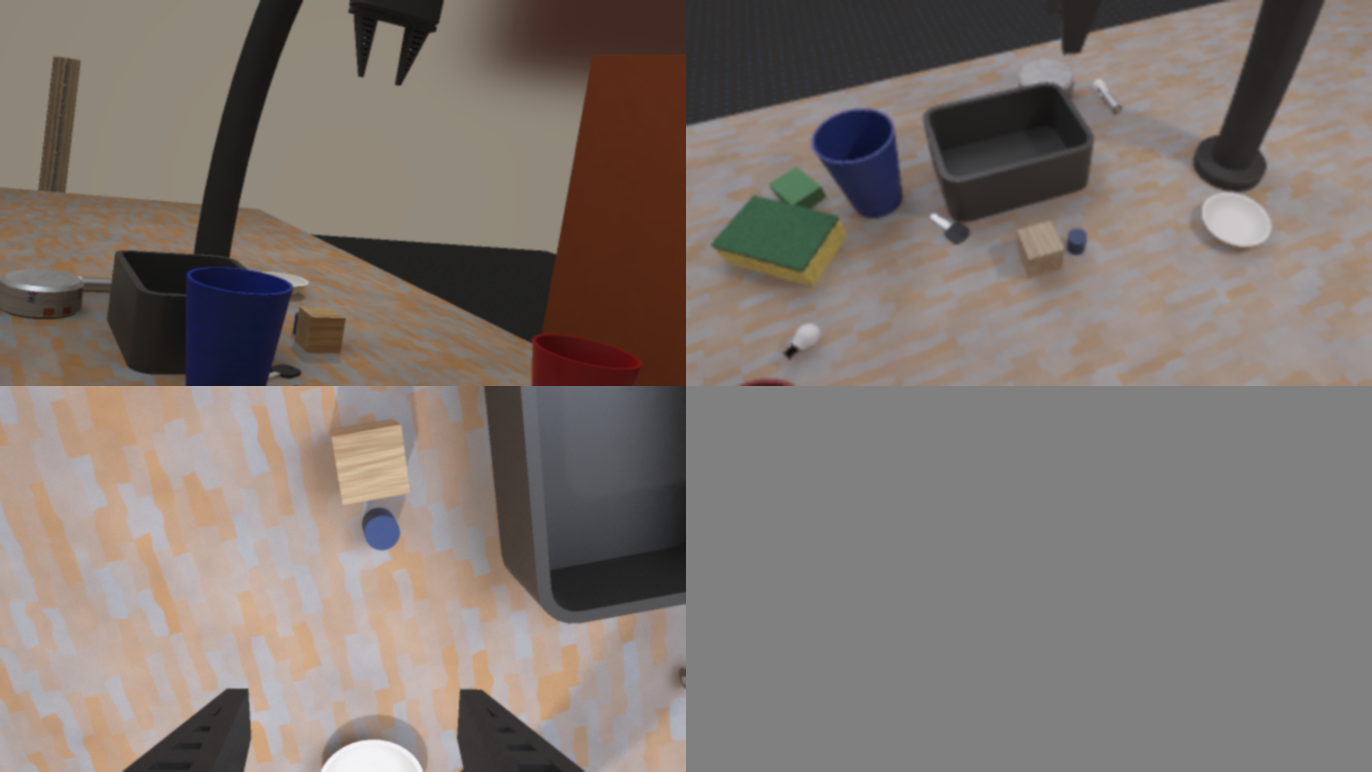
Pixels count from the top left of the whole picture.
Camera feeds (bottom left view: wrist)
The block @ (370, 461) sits 26.1 cm from the gripper's fingertips.
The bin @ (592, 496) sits 34.4 cm from the gripper's fingertips.
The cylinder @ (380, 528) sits 28.1 cm from the gripper's fingertips.
